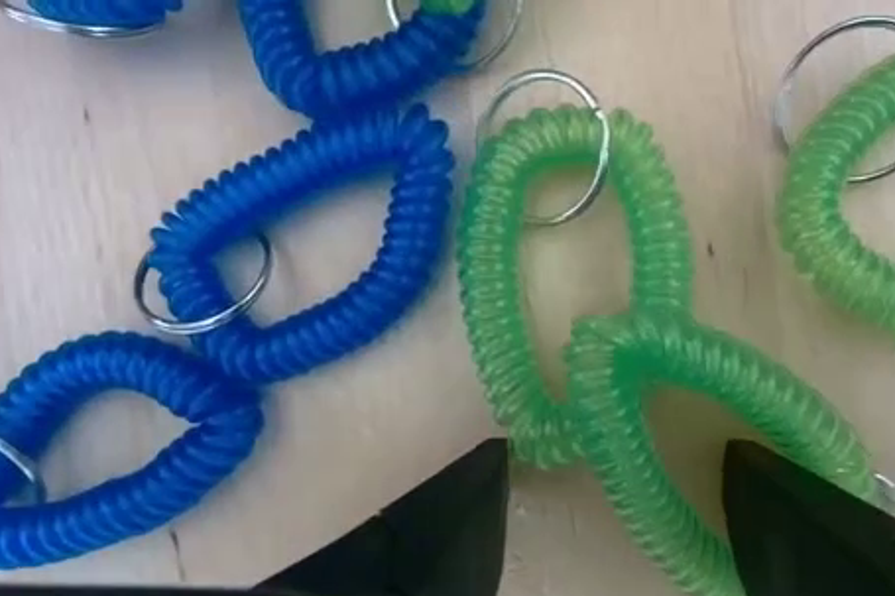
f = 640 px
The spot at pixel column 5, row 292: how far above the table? Its height is 0.0 centimetres.
